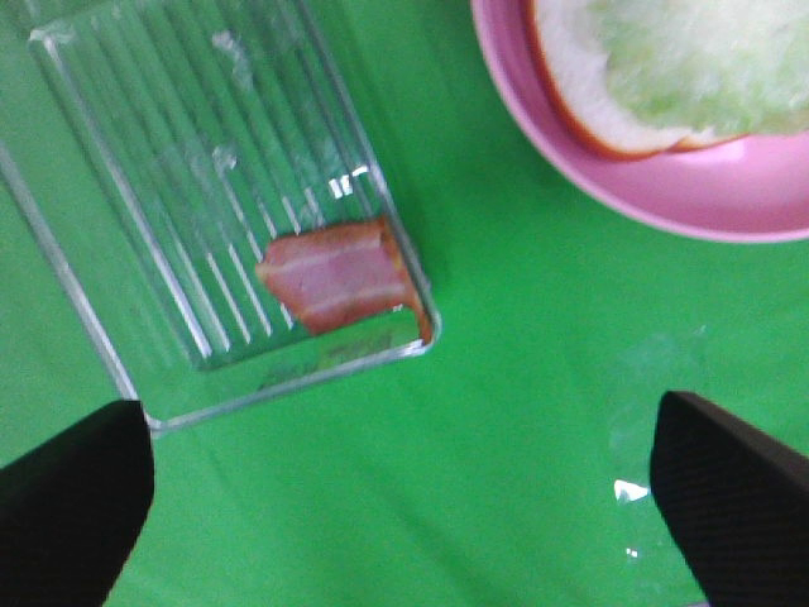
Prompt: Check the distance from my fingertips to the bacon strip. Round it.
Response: 17 centimetres

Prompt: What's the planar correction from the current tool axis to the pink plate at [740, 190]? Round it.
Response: 14 centimetres right; 1 centimetre up

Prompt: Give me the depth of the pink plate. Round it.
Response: 25 centimetres

